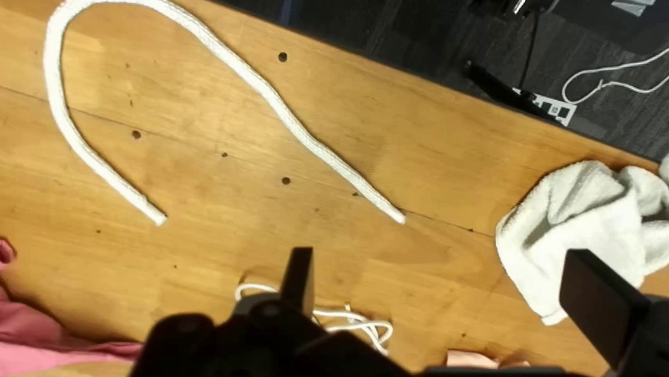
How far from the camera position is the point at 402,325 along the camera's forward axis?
0.608 meters

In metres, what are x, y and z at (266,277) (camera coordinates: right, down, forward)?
(-0.084, 0.110, 0.574)

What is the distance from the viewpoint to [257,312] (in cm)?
11.4

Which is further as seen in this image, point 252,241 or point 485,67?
point 485,67

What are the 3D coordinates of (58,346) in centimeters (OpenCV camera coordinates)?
(-32.8, 18.9, 56.1)

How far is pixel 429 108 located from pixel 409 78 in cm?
3.7

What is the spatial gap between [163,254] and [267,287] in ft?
0.424

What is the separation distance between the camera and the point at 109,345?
597 mm

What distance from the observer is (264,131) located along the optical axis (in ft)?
1.591

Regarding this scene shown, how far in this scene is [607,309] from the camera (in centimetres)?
12.9

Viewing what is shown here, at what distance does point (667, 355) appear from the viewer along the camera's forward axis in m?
0.088

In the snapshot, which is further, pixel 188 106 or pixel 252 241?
pixel 252 241

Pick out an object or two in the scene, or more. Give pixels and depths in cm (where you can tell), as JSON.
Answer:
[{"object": "crumpled white towel", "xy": [600, 225], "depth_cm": 46.6}, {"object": "tangled white cord", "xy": [350, 315]}, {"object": "tabletop", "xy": [425, 159], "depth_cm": 49.7}, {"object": "thick white rope", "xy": [249, 75]}]

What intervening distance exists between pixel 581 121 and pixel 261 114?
1.230m

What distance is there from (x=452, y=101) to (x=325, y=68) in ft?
0.432

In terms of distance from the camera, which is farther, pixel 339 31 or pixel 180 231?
pixel 339 31

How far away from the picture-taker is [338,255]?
55.6 cm

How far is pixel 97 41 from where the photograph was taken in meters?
0.447
